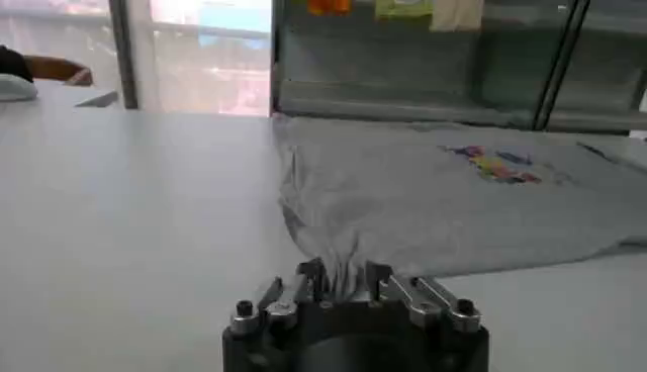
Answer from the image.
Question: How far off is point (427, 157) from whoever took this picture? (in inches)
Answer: 18.6 inches.

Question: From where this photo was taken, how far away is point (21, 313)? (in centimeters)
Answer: 16.9 centimeters.

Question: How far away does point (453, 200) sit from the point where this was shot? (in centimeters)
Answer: 34.8 centimeters.

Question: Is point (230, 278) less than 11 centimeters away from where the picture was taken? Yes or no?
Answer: No.

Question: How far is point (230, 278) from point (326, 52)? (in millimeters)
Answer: 1409 millimeters.

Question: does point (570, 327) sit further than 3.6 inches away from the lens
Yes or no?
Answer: Yes.

